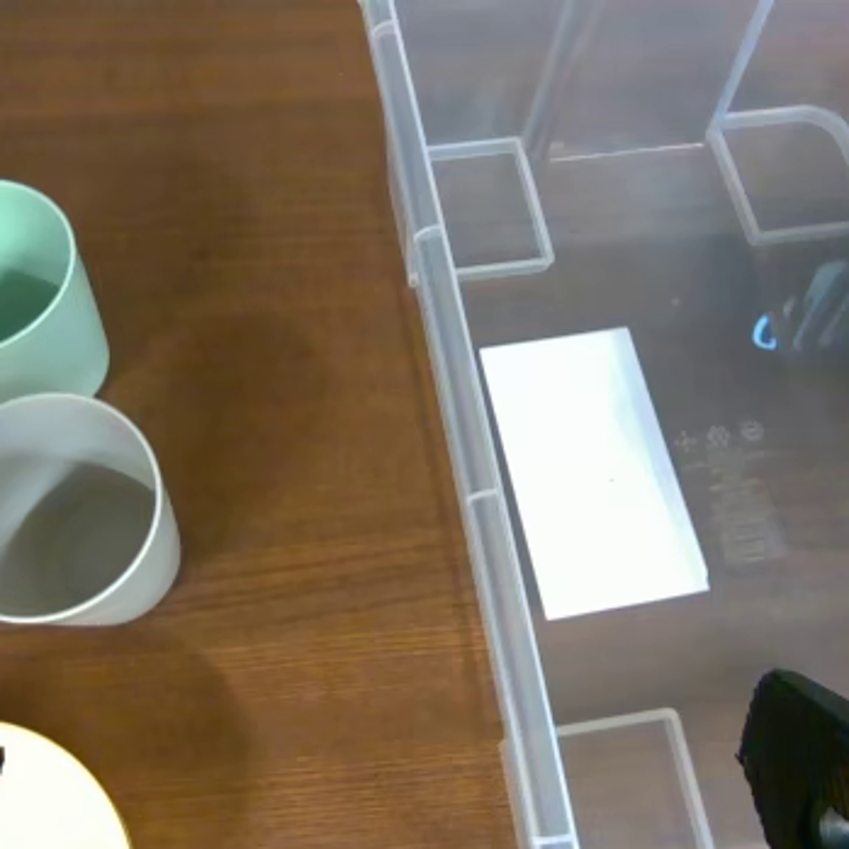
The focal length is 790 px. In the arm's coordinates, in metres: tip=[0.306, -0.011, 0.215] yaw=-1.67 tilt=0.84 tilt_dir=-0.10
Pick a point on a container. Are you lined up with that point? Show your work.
Container: pixel (772, 215)
Spot straight below the gripper: (368, 749)
Error right in the picture ≈ 0.199 m
Error up in the picture ≈ 0.252 m
Picture right, in the arm's axes = (cos(yaw), sin(yaw)) = (cos(-1.67), sin(-1.67)) = (-0.099, -0.995)
Picture up, in the arm's axes = (-sin(yaw), cos(yaw)) = (0.995, -0.099)
Move = error right × picture right + error up × picture up = 0.199 × (-0.099, -0.995) + 0.252 × (0.995, -0.099) = (0.231, -0.223) m
New position = tip + move = (0.306, -0.011) + (0.231, -0.223) = (0.537, -0.234) m
Distance to move = √(0.231² + (-0.223)²) = 0.321 m
Lined up (within 0.02 m)? 0.321 ≥ 0.02, so no
